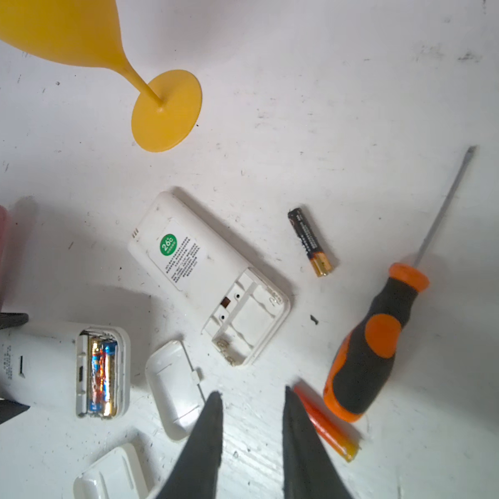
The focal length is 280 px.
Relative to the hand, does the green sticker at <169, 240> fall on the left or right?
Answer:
left
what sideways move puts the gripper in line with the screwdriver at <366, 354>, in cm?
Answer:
right: 5.7 centimetres
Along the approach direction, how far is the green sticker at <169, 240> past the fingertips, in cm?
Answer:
11.8 centimetres
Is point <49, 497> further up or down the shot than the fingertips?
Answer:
down
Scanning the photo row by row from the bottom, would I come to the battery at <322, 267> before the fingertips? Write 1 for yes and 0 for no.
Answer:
0
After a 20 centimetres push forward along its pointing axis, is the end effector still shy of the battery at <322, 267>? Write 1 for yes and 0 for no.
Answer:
0
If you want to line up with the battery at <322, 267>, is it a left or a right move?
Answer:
right
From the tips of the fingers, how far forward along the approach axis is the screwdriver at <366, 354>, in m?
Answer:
0.037 metres
